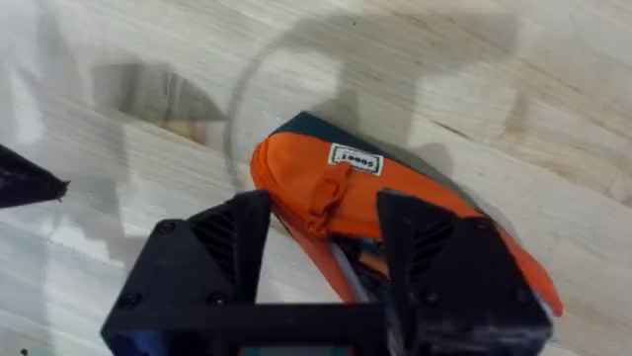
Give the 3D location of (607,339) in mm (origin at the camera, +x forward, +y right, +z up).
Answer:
(324, 258, -150)

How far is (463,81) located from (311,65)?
11.4cm

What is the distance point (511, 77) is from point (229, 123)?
216mm

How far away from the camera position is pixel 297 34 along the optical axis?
266mm

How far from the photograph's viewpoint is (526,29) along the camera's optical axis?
0.259 metres

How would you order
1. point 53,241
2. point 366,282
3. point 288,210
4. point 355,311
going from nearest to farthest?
1. point 355,311
2. point 288,210
3. point 366,282
4. point 53,241

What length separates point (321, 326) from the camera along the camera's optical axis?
110 mm

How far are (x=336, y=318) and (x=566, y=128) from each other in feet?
0.849

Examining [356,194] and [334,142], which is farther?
[334,142]

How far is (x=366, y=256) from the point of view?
25.9 centimetres

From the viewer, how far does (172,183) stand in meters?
0.302

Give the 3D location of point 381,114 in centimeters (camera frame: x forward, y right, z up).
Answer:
(27.9, 4.7, 4.5)

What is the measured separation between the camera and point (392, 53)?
26.7 cm

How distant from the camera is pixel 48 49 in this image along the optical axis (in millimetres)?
277

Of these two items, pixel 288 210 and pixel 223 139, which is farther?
pixel 223 139

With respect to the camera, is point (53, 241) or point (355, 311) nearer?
point (355, 311)

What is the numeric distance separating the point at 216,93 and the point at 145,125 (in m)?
0.065

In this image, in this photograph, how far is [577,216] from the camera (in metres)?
0.294

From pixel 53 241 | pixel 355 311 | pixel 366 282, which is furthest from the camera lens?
pixel 53 241

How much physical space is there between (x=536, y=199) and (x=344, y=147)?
16.8cm

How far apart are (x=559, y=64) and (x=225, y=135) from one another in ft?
0.843

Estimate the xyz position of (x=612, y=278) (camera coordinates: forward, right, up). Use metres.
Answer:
(0.308, 0.250, -0.090)

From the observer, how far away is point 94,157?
0.298 meters
